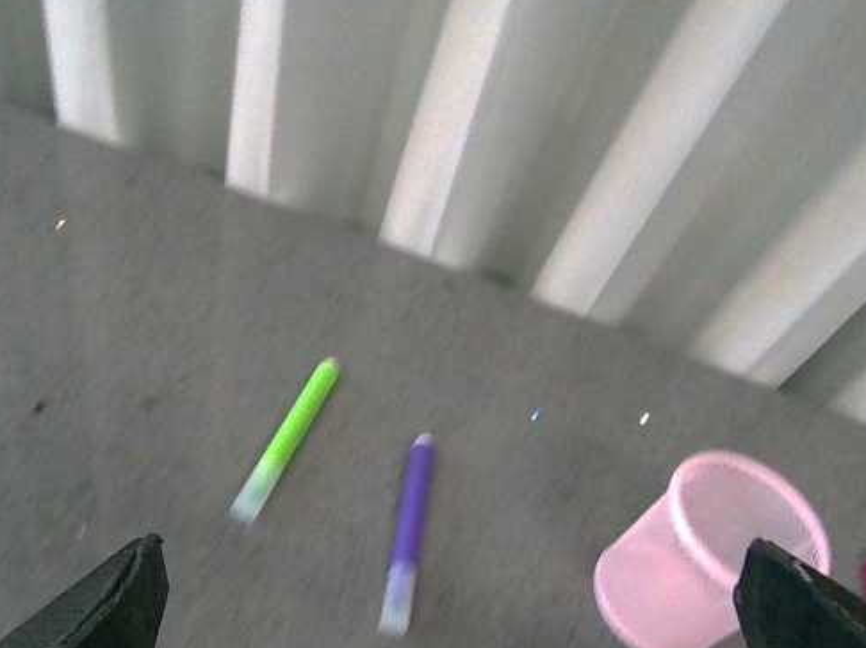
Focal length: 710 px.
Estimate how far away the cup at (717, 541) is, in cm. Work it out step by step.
Real size ≈ 12.8 cm
Edge pixels: (604, 616), (796, 490)
Size in the image = √((796 − 604)² + (616 − 490)²) = 230 px
Depth = focal length × real size ÷ size in the image = 710 × 12.8 ÷ 230 = 39.5 cm
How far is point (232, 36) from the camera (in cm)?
54.5
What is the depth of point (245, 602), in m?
0.376
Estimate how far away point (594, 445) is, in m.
0.519
